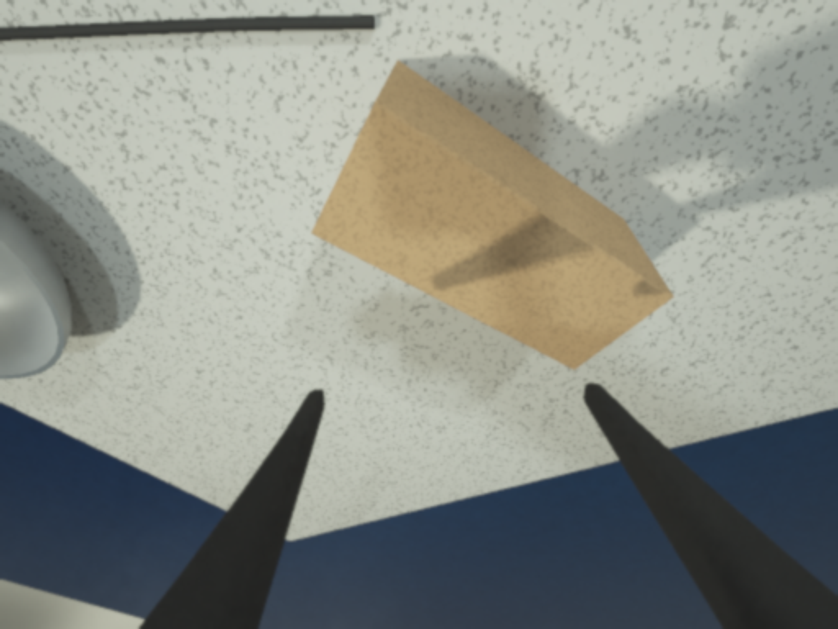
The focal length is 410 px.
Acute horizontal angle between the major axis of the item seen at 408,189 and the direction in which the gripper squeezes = 32°
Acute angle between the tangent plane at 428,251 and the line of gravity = 90°
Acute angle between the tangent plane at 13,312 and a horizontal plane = 32°
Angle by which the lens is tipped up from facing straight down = 41°
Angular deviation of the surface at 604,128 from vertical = 90°
